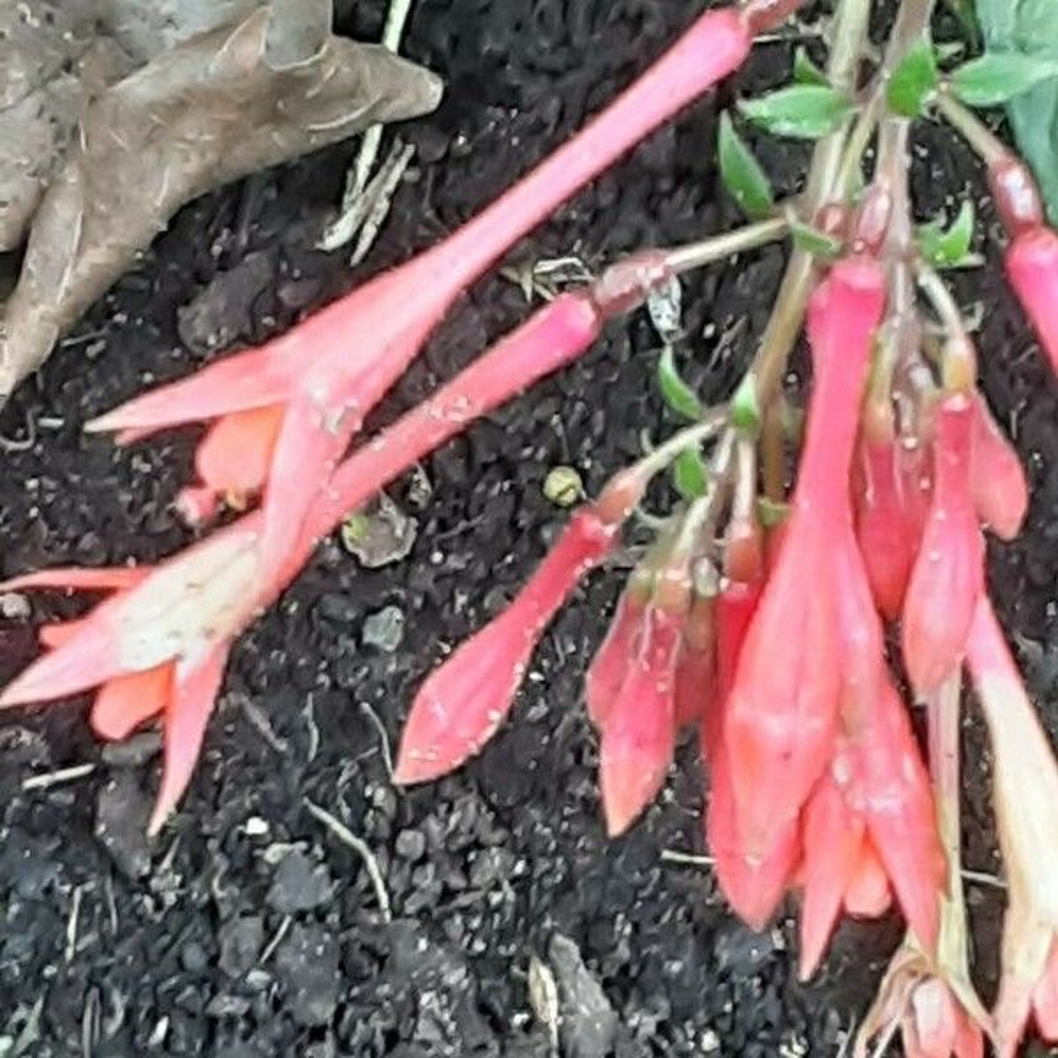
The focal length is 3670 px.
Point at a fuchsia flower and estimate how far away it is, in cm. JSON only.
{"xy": [390, 316], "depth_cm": 26.8}
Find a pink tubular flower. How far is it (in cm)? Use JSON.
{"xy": [803, 581], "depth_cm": 26.2}
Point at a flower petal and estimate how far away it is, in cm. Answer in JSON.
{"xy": [205, 394], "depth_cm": 26.4}
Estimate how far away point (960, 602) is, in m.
0.263
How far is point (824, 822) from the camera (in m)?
0.273
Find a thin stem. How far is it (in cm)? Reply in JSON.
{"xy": [725, 244], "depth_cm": 27.5}
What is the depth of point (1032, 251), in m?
0.267
